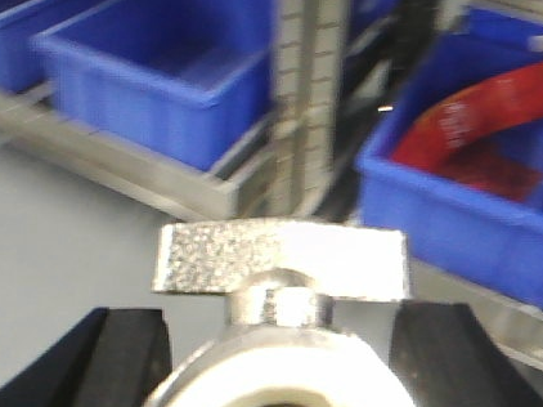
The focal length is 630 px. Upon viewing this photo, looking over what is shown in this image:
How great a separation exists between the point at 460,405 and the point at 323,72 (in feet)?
3.08

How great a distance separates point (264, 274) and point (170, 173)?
102.2 cm

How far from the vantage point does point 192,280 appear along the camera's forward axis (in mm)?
112

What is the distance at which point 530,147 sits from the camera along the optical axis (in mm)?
1307

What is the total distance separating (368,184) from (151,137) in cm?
40.3

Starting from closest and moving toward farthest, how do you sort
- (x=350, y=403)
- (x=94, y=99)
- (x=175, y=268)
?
(x=350, y=403)
(x=175, y=268)
(x=94, y=99)

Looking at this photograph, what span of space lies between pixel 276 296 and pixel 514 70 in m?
1.30

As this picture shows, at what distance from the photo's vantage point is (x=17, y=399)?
8.9 cm

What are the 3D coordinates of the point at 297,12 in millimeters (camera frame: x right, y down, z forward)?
(38, -278, 906)

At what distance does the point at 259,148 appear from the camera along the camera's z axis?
1127 millimetres

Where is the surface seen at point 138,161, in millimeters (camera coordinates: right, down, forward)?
(-238, -75, 1130)

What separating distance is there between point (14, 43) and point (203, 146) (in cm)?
49.7

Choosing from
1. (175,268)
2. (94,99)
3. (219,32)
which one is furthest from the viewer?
(219,32)

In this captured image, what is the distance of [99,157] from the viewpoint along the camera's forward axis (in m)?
1.19

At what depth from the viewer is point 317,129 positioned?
1.05 metres

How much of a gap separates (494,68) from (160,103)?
2.421ft

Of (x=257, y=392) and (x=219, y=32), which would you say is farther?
(x=219, y=32)

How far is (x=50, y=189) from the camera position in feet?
4.30

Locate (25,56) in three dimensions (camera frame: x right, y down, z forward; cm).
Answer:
(-51.0, -30.5, 130.0)

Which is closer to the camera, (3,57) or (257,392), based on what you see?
(257,392)

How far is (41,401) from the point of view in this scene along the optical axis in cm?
8.8

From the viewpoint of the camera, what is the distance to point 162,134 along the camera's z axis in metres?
1.11

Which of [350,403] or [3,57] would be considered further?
[3,57]
